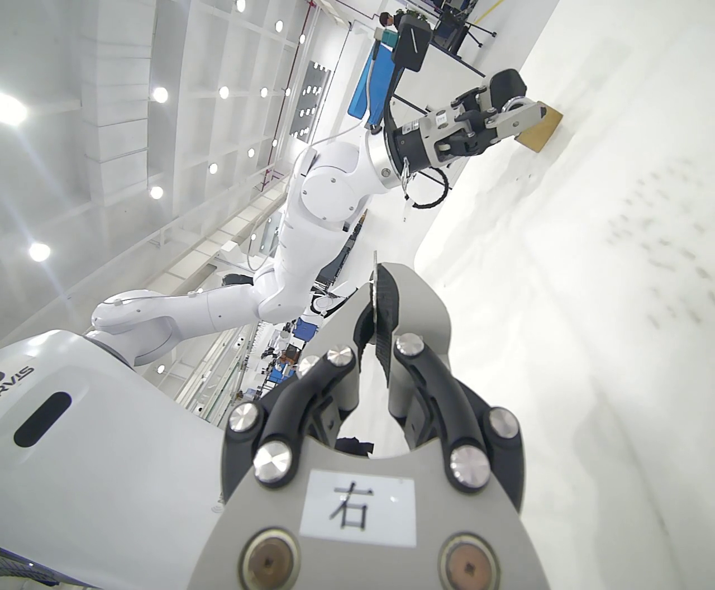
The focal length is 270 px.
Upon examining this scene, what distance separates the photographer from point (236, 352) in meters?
5.134

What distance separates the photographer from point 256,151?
5.503m

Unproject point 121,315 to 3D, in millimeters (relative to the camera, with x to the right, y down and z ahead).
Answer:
(-442, 58, 465)

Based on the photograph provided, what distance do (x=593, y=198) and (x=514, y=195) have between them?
118 mm

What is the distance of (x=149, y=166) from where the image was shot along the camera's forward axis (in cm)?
344.7

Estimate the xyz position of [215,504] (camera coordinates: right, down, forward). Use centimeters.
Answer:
(-18.1, 27.5, 31.1)

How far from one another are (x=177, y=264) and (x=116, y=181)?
1.712 m

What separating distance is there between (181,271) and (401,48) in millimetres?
5226

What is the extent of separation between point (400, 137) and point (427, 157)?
1.54 inches

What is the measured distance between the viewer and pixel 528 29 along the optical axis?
218.4 centimetres

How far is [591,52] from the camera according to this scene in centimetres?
25.8

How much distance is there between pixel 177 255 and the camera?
14.963 ft

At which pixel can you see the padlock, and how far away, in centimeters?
[547, 126], 28.3 centimeters

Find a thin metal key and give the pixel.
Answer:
[375,274]

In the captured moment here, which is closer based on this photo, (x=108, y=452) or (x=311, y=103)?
(x=108, y=452)

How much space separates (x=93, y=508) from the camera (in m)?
0.247

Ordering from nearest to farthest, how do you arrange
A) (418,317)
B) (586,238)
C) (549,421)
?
(418,317) → (549,421) → (586,238)

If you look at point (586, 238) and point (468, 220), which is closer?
point (586, 238)

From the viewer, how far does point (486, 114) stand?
10.60 inches
